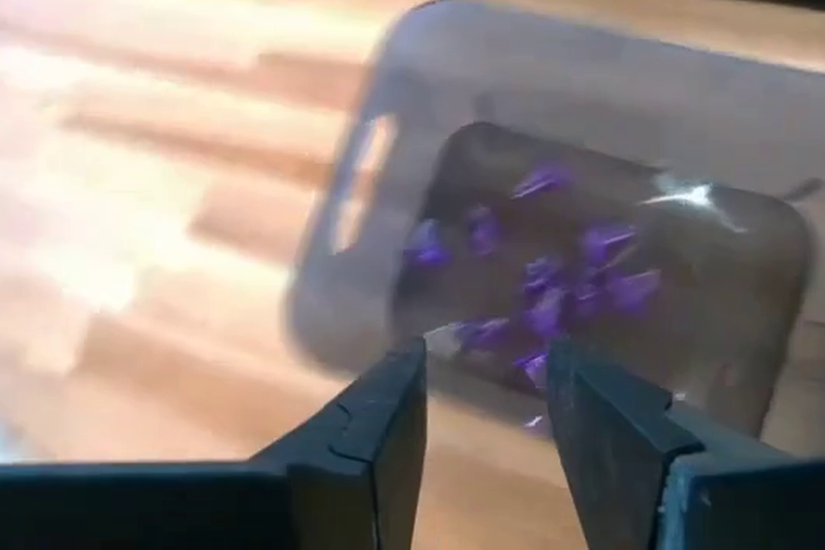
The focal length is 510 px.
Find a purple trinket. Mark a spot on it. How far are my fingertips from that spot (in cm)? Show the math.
Where the fingertips would meet: pixel (495, 357), depth ≈ 10.9 cm
Purple trinket: pixel (551, 175), depth ≈ 24.8 cm
Forward = object depth − fingertip depth = 24.8 − 10.9 = 13.9 cm
Right of the fingertips ≈ 4.1 cm
Down from the fingertips ≈ -6.5 cm
Straight-line distance = √(forward² + right² + down²) = √(13.9² + 4.1² + (-6.5)²) = 15.9 cm
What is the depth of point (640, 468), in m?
0.07
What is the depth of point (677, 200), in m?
0.23
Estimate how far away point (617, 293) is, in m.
0.23
